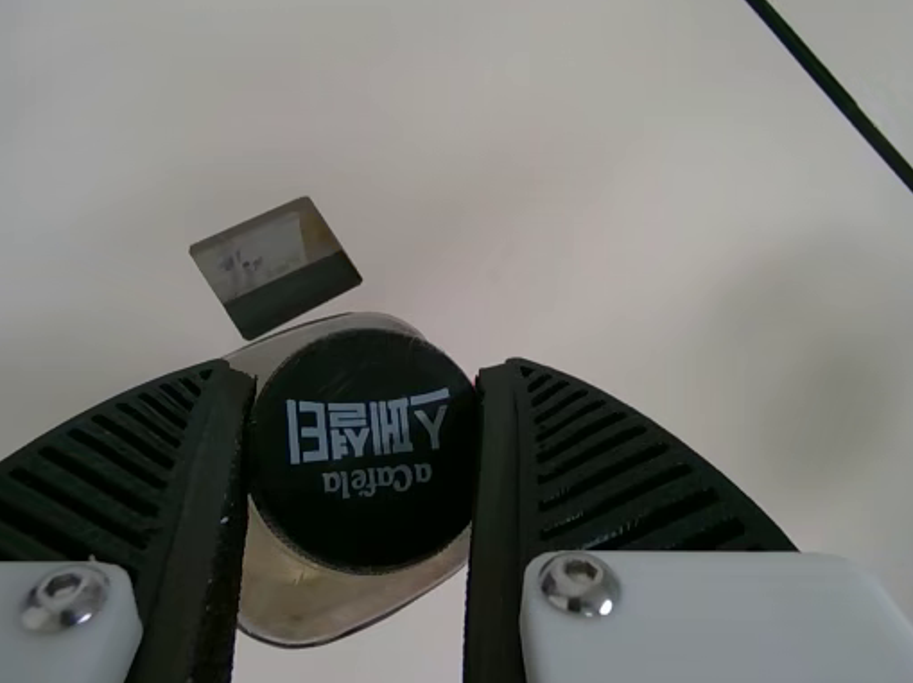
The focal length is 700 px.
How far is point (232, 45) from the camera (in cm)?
35.6
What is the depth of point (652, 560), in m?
0.071
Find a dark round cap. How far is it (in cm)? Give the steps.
Location: (365, 422)
Edge pixels: (362, 330), (362, 570)
Size in the image = 570 - 330 = 240 px
Real size: about 3.8 cm
Distance from the camera = focal length * real size / size in the image = 700 * 3.8 / 240 = 11.1 cm
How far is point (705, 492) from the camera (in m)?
0.088
